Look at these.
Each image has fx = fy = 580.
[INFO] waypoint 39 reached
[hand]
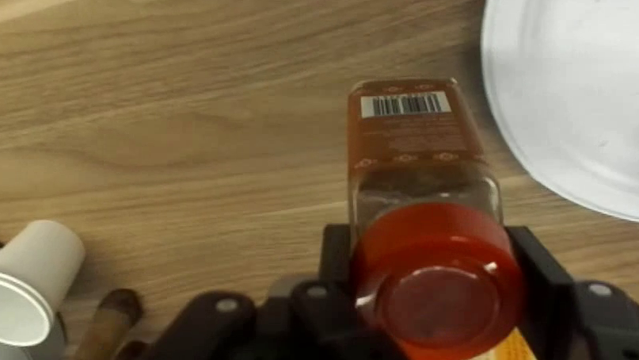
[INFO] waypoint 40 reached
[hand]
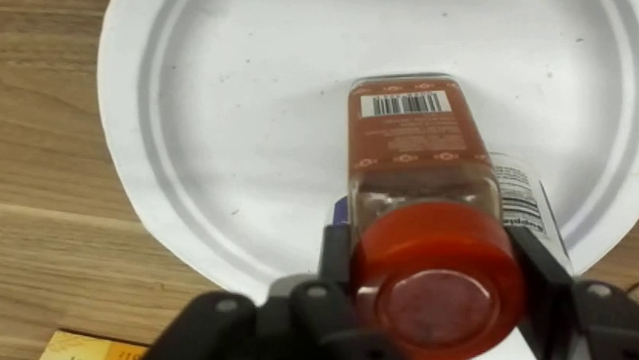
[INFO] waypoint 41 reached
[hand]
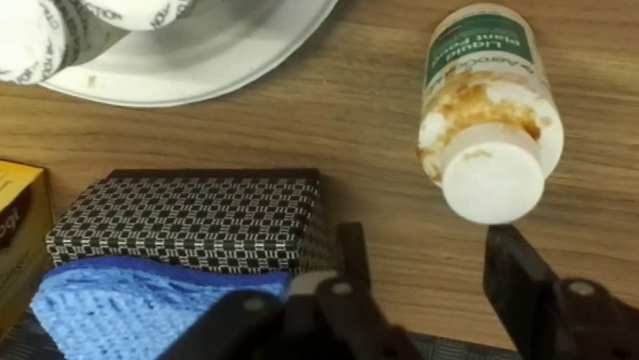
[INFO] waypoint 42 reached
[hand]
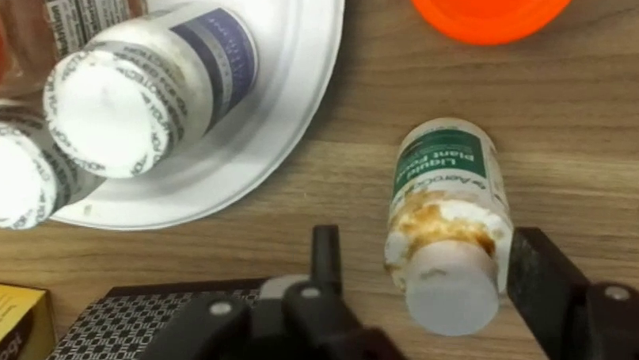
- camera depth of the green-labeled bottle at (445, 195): 0.179 metres
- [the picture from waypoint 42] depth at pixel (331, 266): 0.139 metres
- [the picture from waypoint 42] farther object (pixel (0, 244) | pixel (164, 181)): pixel (0, 244)
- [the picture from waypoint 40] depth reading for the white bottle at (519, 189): 0.209 metres
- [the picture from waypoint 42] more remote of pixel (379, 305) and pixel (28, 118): pixel (379, 305)
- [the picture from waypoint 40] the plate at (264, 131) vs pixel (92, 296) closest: the plate at (264, 131)
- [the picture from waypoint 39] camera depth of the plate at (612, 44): 0.272 metres
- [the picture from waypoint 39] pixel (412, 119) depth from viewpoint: 0.188 metres
